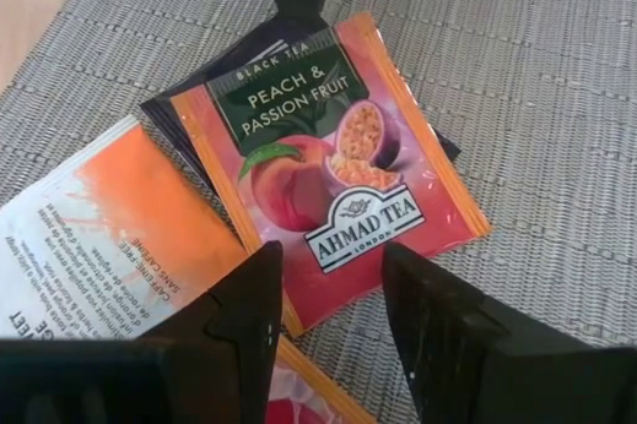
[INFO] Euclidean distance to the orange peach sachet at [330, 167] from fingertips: 29 mm
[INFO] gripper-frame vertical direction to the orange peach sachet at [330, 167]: up
